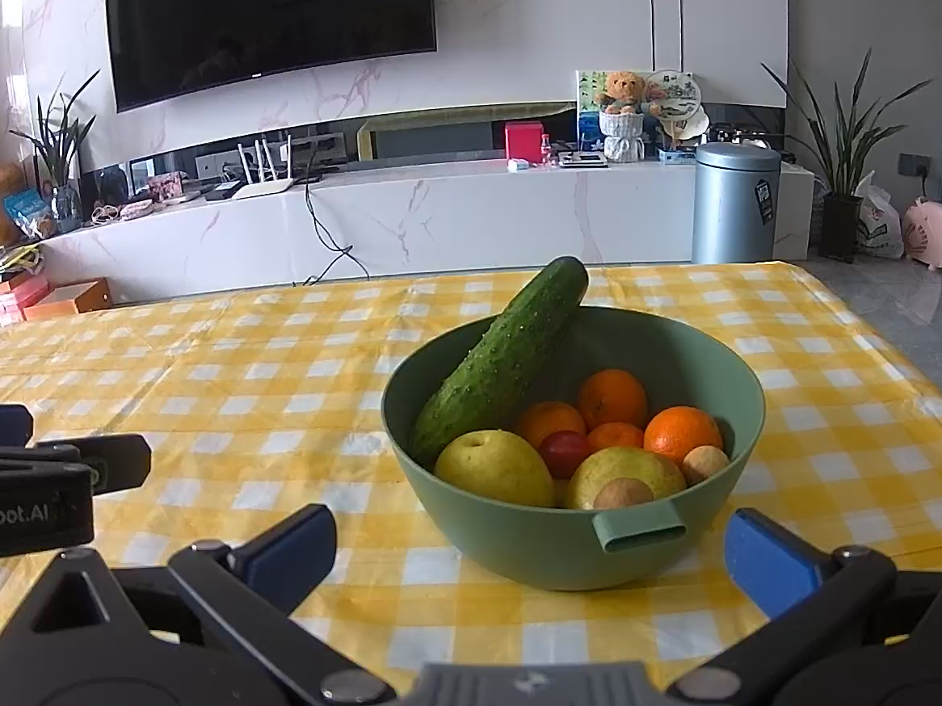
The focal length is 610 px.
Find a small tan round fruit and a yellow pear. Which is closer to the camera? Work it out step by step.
Small tan round fruit: pixel (624, 496), depth ≈ 24.1 cm
Yellow pear: pixel (494, 470), depth ≈ 27.6 cm
Depths: 24.1 < 27.6
Closer: small tan round fruit
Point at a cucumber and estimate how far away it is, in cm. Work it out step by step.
Pixel: (500, 357)
Edges: (478, 344), (529, 386)
Apparent span = √((529 - 478)² + (386 - 344)²) = 66 px
True span ≈ 3.7 cm
Depth = focal length · true span / apparent span = 610 · 3.7 / 66 = 34.2 cm
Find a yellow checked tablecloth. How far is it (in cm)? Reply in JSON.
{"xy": [220, 389], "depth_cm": 48.1}
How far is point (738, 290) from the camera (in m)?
0.61
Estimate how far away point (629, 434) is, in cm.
34.3
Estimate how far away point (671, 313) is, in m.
0.57
